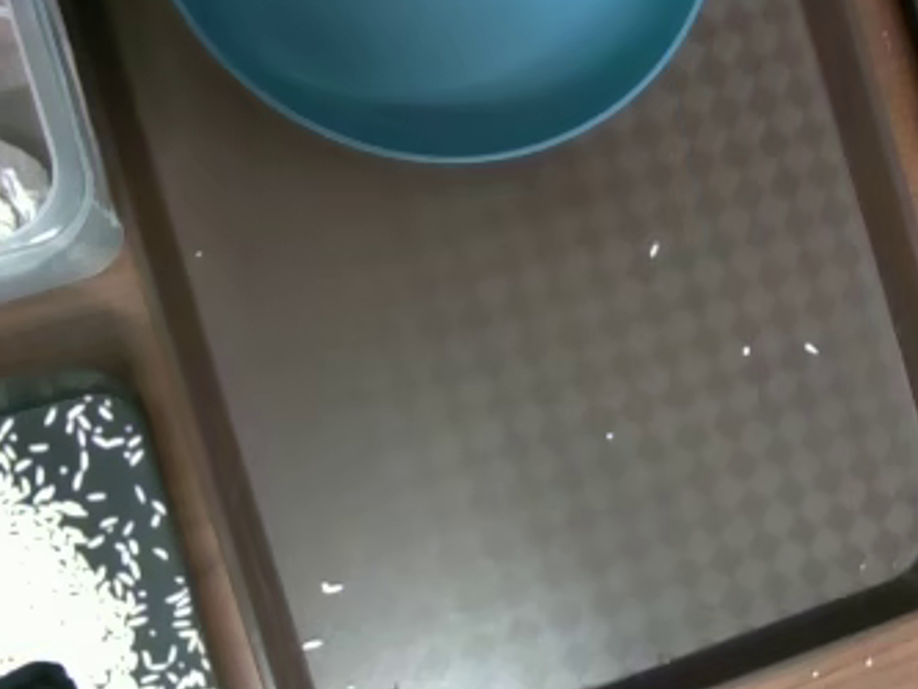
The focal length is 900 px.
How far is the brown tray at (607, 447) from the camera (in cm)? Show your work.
Actual size ≈ 29.8 cm
Edges: (183, 355), (896, 170)
Size in the image = √((896 - 183)² + (355 - 170)²) = 737 px
Depth = focal length × actual size / size in the image = 900 × 29.8 / 737 = 36.4 cm
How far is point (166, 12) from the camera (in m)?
0.335
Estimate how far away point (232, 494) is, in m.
0.333
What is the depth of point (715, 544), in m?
0.365
